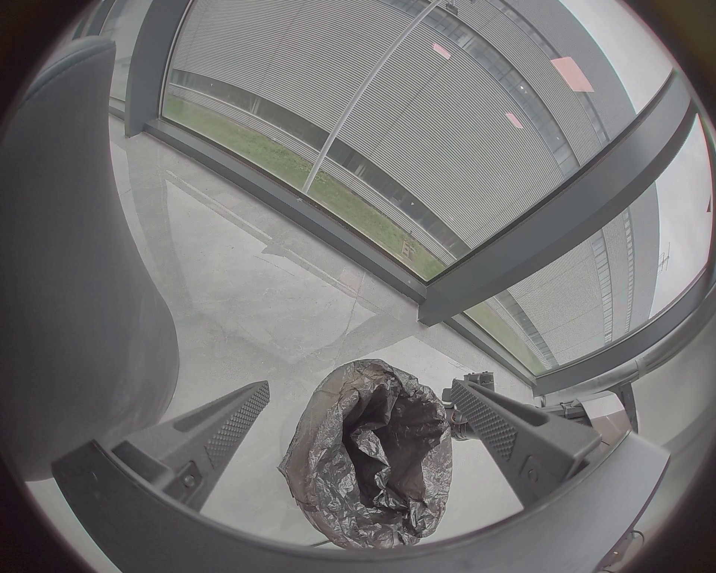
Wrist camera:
(1) farther from camera: the spot at (437, 194) than the spot at (402, 271)? Answer yes or no.
Solution: no
(2) Please give distance of the spot at (304, 330) from the spot at (313, 372).
Solution: Roughly 10.5 cm in a straight line.
(3) Range to the spot at (428, 117)?
Solution: The spot at (428, 117) sits about 36.3 cm away.
(4) What's the camera's distance to the spot at (477, 360)?
Solution: Close to 86.8 cm.
(5) Is the spot at (304, 330) or the spot at (301, 211) the nearer one?
Solution: The spot at (304, 330) is nearer the lens.
(6) what depth is the spot at (313, 372) at
Solution: It's about 42.4 cm away.
(7) I need the actual distance from the spot at (428, 117) to the spot at (437, 194), not the on-screen one.
Solution: That's roughly 21.9 cm.
